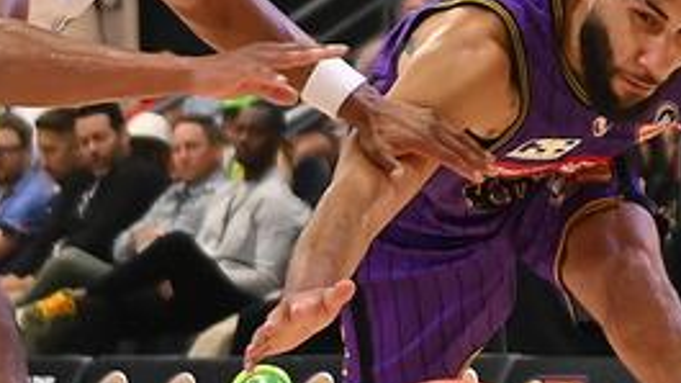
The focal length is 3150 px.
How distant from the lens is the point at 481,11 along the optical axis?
6183 mm

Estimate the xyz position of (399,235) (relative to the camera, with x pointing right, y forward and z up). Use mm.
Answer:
(127, 6769, -94)

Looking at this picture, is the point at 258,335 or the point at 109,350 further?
the point at 109,350

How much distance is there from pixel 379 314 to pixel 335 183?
0.91 m

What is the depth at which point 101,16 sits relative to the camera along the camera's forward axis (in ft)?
76.2

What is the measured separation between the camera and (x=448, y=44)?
240 inches

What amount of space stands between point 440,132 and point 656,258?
90cm

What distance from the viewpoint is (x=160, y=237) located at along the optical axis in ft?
46.0

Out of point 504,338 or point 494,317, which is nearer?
point 494,317

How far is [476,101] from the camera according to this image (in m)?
6.04

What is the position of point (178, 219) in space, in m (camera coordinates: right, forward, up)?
(-0.77, 15.10, -0.14)

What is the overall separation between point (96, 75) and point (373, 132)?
2.85 feet

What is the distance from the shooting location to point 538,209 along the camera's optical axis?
6.57 m

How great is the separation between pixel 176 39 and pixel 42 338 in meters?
9.97

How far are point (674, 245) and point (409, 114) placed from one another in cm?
650

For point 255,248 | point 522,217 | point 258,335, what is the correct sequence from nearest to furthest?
1. point 258,335
2. point 522,217
3. point 255,248

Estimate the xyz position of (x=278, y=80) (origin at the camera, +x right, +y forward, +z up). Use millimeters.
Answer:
(-98, 5008, 175)

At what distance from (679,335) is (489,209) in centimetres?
61

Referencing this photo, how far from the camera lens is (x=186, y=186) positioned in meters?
15.2

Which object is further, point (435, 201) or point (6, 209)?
point (6, 209)

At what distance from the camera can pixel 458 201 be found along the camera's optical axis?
6643 mm

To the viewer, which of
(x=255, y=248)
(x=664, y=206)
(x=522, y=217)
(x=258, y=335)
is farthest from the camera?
(x=255, y=248)

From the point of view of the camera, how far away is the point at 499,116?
610 cm
